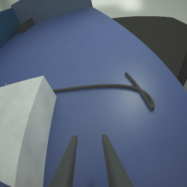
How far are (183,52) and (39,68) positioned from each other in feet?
8.291

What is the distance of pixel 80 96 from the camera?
0.224 metres

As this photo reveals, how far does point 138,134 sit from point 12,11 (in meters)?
1.970

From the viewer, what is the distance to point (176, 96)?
18.1 cm

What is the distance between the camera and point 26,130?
0.122 m

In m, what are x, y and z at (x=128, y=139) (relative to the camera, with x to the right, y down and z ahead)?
(0.052, 0.069, 0.152)

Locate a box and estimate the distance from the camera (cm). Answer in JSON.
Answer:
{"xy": [15, 133], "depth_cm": 11.7}

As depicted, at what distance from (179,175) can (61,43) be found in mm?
534

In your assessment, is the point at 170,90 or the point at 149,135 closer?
the point at 149,135

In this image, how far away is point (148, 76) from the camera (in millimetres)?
226

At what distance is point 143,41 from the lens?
2.103 m

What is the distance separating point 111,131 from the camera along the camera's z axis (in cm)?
16.6

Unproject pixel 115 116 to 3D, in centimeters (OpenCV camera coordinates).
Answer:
(3.7, 3.7, 18.3)

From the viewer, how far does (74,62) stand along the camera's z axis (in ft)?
1.018

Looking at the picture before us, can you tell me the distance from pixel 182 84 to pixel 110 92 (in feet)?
4.991

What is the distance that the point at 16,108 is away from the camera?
0.477ft

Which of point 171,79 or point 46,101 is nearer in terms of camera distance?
point 46,101

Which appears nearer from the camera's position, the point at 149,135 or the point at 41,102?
the point at 149,135
